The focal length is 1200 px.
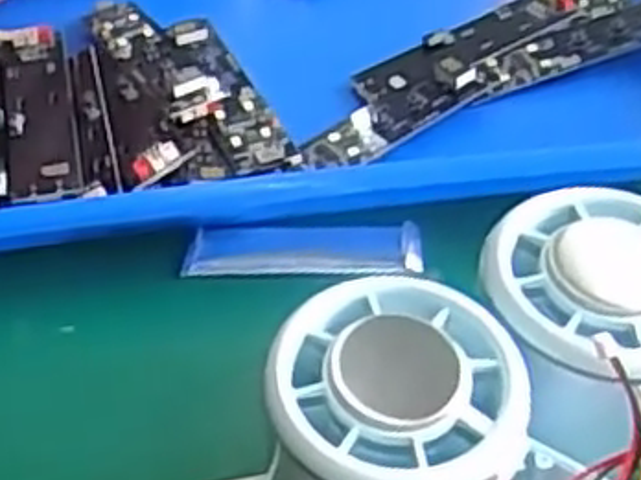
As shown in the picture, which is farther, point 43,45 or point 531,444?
point 43,45

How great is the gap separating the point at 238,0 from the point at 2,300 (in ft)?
0.591

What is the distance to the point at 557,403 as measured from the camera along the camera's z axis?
27.7 centimetres

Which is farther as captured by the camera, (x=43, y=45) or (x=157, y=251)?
(x=43, y=45)

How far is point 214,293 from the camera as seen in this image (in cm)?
37.3

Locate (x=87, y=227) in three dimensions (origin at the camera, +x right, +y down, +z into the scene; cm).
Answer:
(-7.2, -0.4, 36.8)

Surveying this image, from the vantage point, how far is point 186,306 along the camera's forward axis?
37.0 cm

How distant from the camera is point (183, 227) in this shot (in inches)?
15.12

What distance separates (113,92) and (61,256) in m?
0.073

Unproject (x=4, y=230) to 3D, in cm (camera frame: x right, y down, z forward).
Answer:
(-9.6, -0.3, 35.9)

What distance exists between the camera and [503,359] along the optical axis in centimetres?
27.4

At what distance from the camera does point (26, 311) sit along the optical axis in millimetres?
369

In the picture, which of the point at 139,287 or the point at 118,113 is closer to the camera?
the point at 139,287

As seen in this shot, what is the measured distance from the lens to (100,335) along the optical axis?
36.3 cm

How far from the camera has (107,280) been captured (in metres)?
0.377

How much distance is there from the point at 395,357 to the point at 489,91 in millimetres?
178

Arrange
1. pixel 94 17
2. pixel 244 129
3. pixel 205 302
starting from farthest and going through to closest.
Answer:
pixel 94 17, pixel 244 129, pixel 205 302

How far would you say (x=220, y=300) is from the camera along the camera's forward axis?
0.370 meters

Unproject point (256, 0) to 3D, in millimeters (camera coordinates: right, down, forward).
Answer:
(-26, -99, 489)

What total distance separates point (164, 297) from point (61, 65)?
118 mm

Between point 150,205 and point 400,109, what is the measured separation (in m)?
0.098

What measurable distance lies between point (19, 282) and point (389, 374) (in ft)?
0.522

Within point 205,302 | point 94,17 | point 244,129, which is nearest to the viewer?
point 205,302
